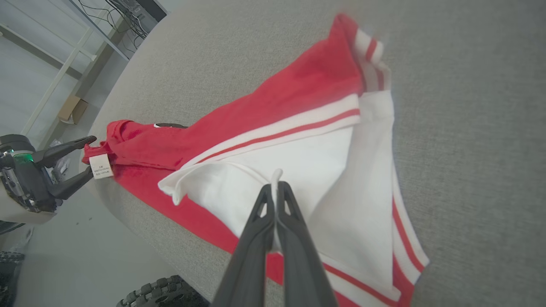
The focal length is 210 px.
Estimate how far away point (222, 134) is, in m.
0.185
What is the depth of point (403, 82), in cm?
14.2
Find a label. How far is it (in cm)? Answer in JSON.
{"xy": [101, 166], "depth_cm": 27.9}
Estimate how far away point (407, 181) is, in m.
0.124
